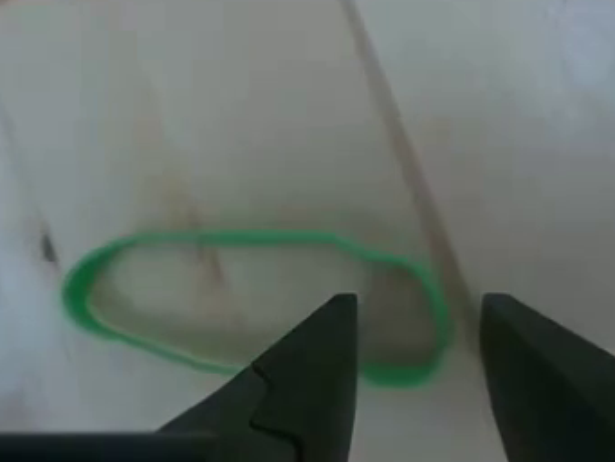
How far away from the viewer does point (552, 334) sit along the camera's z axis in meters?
0.084

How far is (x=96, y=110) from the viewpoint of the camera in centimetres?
11.8

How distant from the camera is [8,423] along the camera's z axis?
0.130m

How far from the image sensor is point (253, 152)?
112mm

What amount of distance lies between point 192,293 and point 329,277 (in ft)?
0.090

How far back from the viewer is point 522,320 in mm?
90

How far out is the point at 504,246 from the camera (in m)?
0.104

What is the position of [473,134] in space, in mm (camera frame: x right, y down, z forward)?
(30, -17, 103)

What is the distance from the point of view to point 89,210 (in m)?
0.120

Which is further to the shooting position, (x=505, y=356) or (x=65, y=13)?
(x=65, y=13)

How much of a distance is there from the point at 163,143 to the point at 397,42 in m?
0.048

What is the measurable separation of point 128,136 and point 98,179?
0.035ft

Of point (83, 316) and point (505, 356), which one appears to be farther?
point (83, 316)

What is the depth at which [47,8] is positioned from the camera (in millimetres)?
117

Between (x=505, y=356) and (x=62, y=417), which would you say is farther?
(x=62, y=417)

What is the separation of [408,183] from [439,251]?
0.014 m

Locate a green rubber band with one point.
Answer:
(249,302)

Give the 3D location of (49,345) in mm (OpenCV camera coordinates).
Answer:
(-52, 23, 126)
